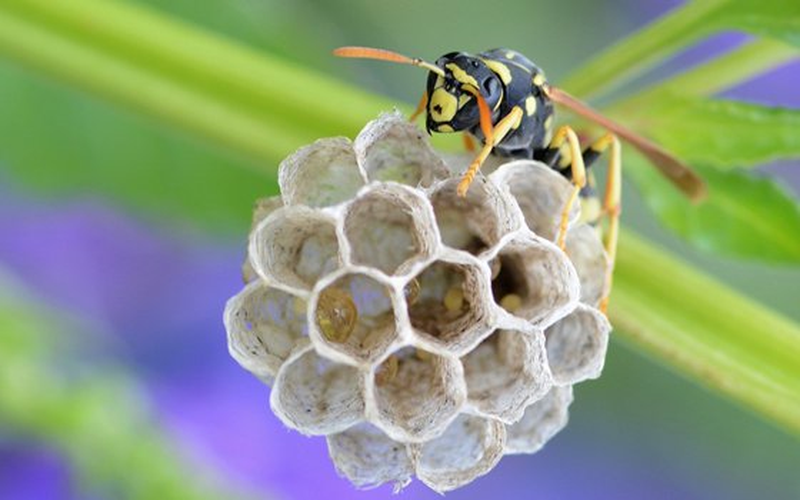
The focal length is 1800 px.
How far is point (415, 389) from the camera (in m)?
0.11
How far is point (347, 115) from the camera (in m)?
0.13
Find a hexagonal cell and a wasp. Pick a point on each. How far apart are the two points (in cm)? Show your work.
Hexagonal cell: pixel (263, 327), depth ≈ 10.5 cm
Wasp: pixel (529, 127), depth ≈ 10.8 cm
Offset across the image ≈ 2.0 cm
Depth offset = 10.8 − 10.5 = 0.3 cm
Distance = √(offset across the image² + depth offset²) = √(2.0² + 0.3²) = 2.0 cm
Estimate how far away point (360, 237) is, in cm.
10.9
